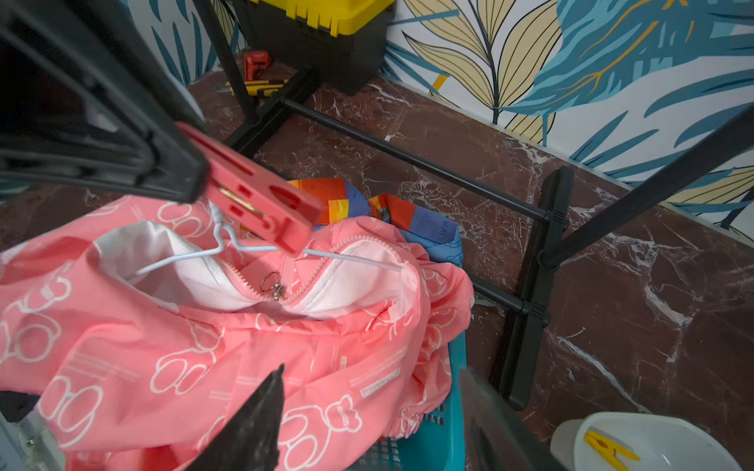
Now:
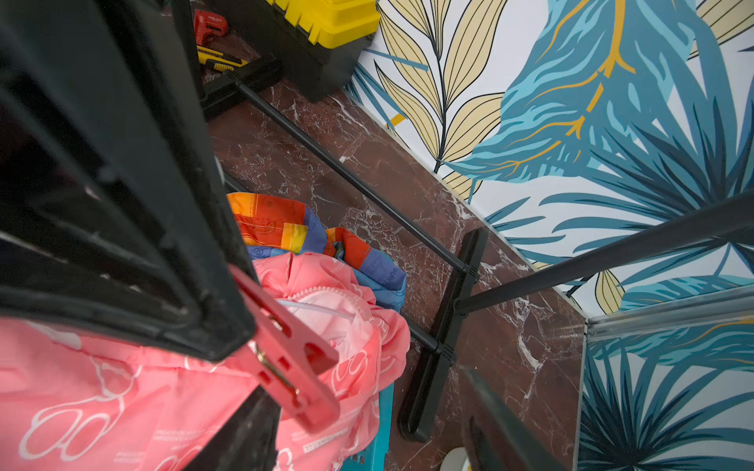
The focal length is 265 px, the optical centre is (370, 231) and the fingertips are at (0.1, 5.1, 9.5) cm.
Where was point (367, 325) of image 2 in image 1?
[413, 274]
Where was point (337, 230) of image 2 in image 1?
[380, 198]
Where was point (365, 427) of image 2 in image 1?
[433, 381]
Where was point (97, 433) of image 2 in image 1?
[198, 377]
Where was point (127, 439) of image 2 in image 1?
[216, 382]
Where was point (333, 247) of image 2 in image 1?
[379, 214]
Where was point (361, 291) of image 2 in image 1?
[409, 247]
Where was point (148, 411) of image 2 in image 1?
[230, 361]
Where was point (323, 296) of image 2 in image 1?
[364, 248]
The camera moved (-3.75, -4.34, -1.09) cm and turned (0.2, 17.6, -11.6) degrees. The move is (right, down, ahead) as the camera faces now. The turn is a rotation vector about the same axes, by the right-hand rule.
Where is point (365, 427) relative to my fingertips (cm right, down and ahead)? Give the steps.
Same point in image 1: (433, 381)
Lens distortion: small
Without the rotation = (433, 381) rotated by (-0.2, -17.6, 11.6) degrees = (320, 382)
Disparity in x = 320 - 365 = -45 px
Pixels from centre = 320 - 370 = -50 px
Depth = (focal length × move right - pixels from centre × move ahead) / disparity = (265 × (-3.75) - (-50) × (-1.09)) / (-45) = (-993.75 - 54.5) / (-45) = -1048.25 / (-45) = 23.3 cm
Right of the camera ≈ -0.4 cm
Down from the camera ≈ 16.1 cm
From the fingertips = (right, down, depth) - fingertips = (-0.4, 16.1, 23.3) - (0.1, 5.1, 9.5) = (-0.5, 11.0, 13.8) cm
Is that point where the fingertips would close? no
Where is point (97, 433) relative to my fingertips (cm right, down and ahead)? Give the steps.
Same point in image 1: (198, 377)
Lens distortion: small
Without the rotation = (198, 377) rotated by (-0.2, -17.6, 11.6) degrees = (6, 368)
Disparity in x = 6 - 97 = -91 px
Pixels from centre = 6 - 370 = -364 px
Depth = (focal length × move right - pixels from centre × move ahead) / disparity = (265 × (-3.75) - (-364) × (-1.09)) / (-91) = (-993.75 - 396.76) / (-91) = -1390.51 / (-91) = 15.3 cm
Right of the camera ≈ -15.8 cm
Down from the camera ≈ 10.9 cm
From the fingertips = (right, down, depth) - fingertips = (-15.8, 10.9, 15.3) - (0.1, 5.1, 9.5) = (-15.9, 5.8, 5.8) cm
Is that point where the fingertips would close? no
